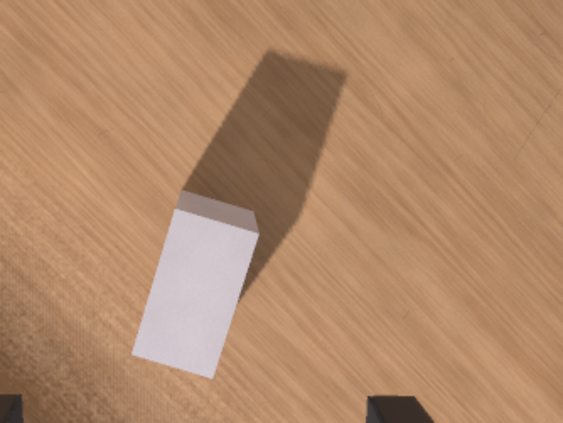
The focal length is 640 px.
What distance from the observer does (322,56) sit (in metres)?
0.235

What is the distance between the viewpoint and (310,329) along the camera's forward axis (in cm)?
25.7

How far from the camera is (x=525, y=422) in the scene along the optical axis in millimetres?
273

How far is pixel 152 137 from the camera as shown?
23.5 centimetres

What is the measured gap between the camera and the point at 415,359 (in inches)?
10.37

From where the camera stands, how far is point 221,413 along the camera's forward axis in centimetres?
26.1

